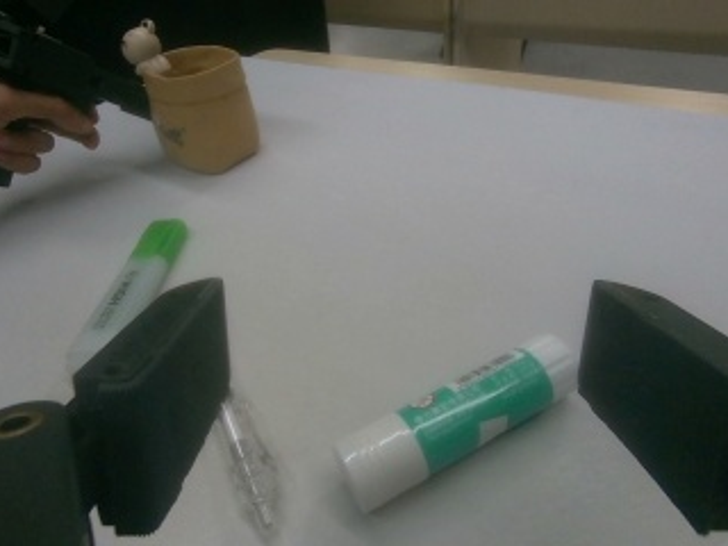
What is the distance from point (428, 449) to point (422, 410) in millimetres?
13

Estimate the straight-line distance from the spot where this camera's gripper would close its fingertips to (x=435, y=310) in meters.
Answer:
0.138

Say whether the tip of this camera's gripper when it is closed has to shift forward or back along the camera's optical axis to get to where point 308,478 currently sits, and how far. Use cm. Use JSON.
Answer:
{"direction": "forward", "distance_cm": 7.4}

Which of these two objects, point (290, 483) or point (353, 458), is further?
point (290, 483)

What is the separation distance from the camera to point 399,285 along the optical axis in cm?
26.4

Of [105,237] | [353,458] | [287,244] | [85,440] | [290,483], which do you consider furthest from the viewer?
[105,237]

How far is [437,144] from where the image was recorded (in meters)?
0.384

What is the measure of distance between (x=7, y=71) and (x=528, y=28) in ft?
5.209

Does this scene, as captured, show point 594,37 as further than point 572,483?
Yes

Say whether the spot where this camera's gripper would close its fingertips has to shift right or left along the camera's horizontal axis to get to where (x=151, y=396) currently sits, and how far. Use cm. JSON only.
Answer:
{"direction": "left", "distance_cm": 3.6}

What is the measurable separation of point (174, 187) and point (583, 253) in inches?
11.39

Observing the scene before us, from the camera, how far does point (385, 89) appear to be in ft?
1.594

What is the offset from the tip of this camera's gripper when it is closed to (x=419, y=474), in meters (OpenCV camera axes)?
(0.011, 0.062, 0.055)

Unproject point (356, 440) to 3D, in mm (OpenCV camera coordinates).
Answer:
(-3, 57, 170)

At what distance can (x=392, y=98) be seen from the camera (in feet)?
1.521

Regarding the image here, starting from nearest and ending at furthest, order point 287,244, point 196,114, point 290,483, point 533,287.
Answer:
point 290,483 < point 533,287 < point 287,244 < point 196,114

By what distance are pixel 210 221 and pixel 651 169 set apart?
29.5 centimetres

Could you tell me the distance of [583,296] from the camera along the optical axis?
0.244m

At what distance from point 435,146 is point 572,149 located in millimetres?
98

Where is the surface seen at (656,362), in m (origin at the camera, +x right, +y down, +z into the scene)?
(0.046, 0.014, 0.078)

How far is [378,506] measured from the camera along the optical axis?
0.175 metres

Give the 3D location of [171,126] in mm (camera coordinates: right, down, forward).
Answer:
(-144, -110, 368)

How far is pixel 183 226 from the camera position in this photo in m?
0.316

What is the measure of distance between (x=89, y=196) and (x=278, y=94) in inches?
8.52

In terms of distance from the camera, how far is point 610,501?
168 millimetres

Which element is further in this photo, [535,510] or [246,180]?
[246,180]

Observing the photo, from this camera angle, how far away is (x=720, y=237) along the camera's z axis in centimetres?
26.6
